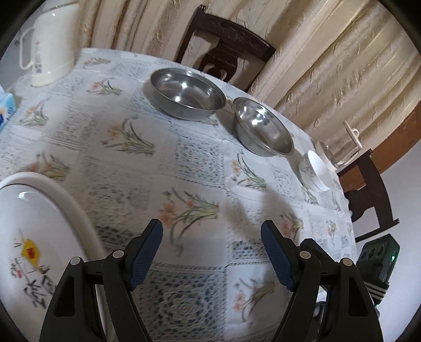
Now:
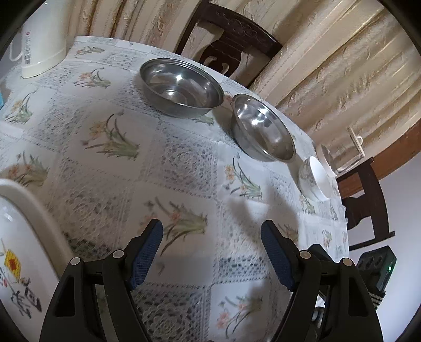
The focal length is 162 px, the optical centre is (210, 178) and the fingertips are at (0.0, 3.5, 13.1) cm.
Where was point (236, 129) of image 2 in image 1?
[238, 128]
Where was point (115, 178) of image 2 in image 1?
[135, 172]
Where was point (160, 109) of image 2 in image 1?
[170, 113]
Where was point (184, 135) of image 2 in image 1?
[193, 136]
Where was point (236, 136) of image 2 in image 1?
[239, 135]
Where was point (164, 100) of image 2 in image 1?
[175, 104]
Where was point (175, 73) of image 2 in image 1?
[180, 81]
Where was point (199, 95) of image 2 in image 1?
[203, 100]
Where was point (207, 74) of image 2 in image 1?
[209, 81]
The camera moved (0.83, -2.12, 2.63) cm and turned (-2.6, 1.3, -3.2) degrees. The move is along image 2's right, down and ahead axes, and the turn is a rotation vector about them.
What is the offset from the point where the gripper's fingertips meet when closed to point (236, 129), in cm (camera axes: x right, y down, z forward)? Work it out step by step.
Same point in image 1: (238, 128)
Lens distortion: small
Without the rotation = (238, 128) rotated by (2.6, -1.3, 3.2) degrees = (238, 122)
Parallax in y = 122 - 129 = -7 px, too small to triangulate
Depth by eye ≈ 26.2 cm
Right of the camera ≈ 4.3 cm
Down from the camera ≈ -8.2 cm
From the fingertips = (right, down, depth) - fingertips = (4.3, -8.2, 26.2) - (0.0, 3.5, 13.1) = (4.3, -11.7, 13.1) cm
Between the fingers? no
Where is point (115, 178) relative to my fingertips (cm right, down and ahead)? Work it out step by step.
Same point in image 1: (135, 172)
Lens distortion: large, but it mostly cancels out here
Without the rotation = (135, 172) rotated by (2.6, -1.3, 3.2) degrees = (131, 160)
Parallax in y = 160 - 178 = -18 px
Pixels from centre = 160 - 178 = -18 px
Depth = (focal length * move down - pixels from centre * move ahead) / parallax = (162 * (-2.12) - (-18) * 2.63) / (-18) = (-343.44 - (-47.34)) / (-18) = -296.1 / (-18) = 16.5 cm
Right of the camera ≈ -11.0 cm
Down from the camera ≈ 0.1 cm
From the fingertips = (right, down, depth) - fingertips = (-11.0, 0.1, 16.5) - (0.0, 3.5, 13.1) = (-11.0, -3.4, 3.4) cm
Between the fingers? no
